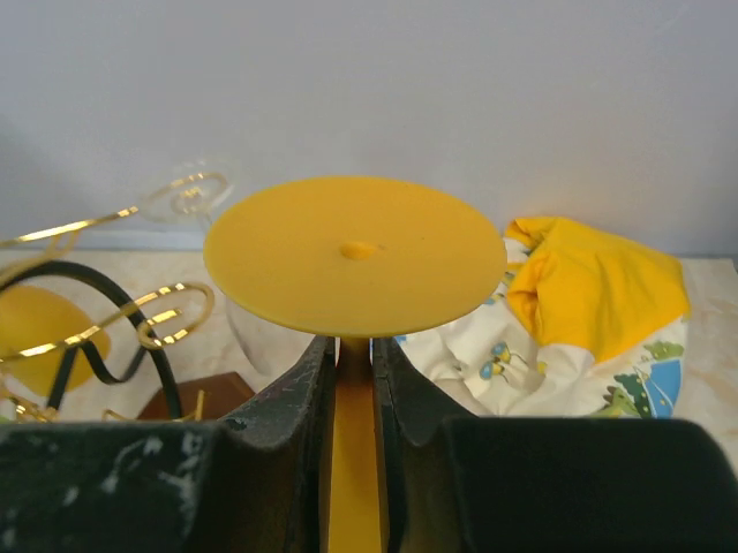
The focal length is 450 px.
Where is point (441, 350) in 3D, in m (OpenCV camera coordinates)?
(0.073, 0.071, 0.458)

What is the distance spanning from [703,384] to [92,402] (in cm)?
64.9

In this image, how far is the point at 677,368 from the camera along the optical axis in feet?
1.310

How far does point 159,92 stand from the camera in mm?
503

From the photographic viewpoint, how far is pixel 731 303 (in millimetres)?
477

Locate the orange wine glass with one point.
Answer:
(359, 255)

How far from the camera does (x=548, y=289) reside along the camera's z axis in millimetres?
401

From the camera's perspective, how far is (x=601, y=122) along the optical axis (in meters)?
0.443

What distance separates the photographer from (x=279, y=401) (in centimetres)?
8.9

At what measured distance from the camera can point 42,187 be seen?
0.660 metres

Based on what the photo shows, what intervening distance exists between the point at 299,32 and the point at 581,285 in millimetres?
351

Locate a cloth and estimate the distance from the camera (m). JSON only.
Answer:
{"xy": [588, 300], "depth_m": 0.394}

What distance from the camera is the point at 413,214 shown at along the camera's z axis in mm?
123

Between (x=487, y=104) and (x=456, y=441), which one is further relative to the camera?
(x=487, y=104)

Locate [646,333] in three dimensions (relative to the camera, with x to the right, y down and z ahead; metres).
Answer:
(0.256, 0.049, 0.413)

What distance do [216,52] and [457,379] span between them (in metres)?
0.415

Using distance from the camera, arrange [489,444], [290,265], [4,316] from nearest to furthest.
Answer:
[489,444] < [290,265] < [4,316]

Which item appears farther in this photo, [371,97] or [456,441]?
[371,97]

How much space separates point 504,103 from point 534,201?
13.2 cm
